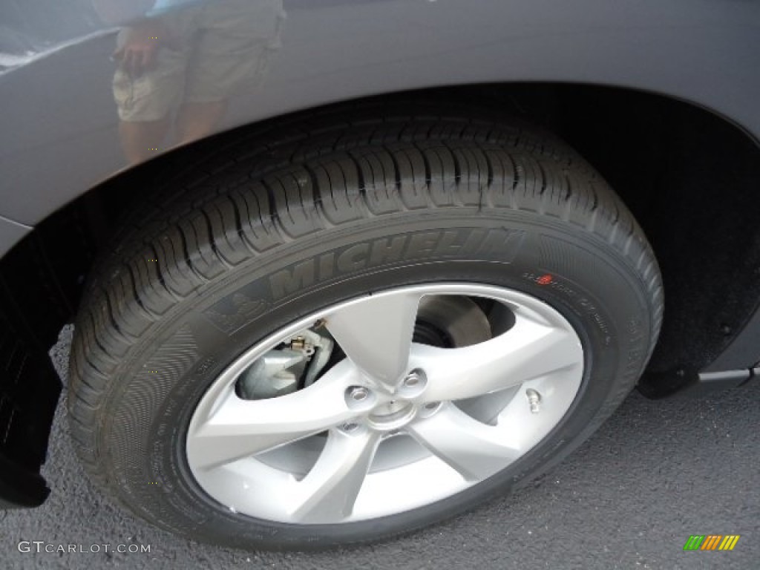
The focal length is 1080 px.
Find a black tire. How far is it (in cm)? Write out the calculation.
Pixel: (278, 280)
Edges: (73, 375), (625, 207)
Span in pixels = √((625 - 73)² + (375 - 207)²) = 577 px
Physical span ≈ 62.9 cm
Depth = focal length · physical span / span in pixels = 1080 · 62.9 / 577 = 117.7 cm
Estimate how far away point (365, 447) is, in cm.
138.0
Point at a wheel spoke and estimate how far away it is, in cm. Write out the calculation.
Pixel: (496, 361)
Edges: (411, 366), (580, 344)
Span in pixels = √((580 - 411)² + (366 - 344)²) = 170 px
Physical span ≈ 20.8 cm
Depth = focal length · physical span / span in pixels = 1080 · 20.8 / 170 = 132.1 cm
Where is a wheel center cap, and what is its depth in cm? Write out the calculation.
Pixel: (392, 415)
Edges: (368, 421), (416, 408)
Span in pixels = √((416 - 368)² + (421 - 408)²) = 50 px
Physical span ≈ 6.4 cm
Depth = focal length · physical span / span in pixels = 1080 · 6.4 / 50 = 138.2 cm
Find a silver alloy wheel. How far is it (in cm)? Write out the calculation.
Pixel: (387, 410)
Edges: (192, 471), (581, 352)
Span in pixels = √((581 - 192)² + (471 - 352)²) = 407 px
Physical span ≈ 50.8 cm
Depth = focal length · physical span / span in pixels = 1080 · 50.8 / 407 = 134.8 cm
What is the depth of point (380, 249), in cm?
114.6
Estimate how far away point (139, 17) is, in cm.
95.9
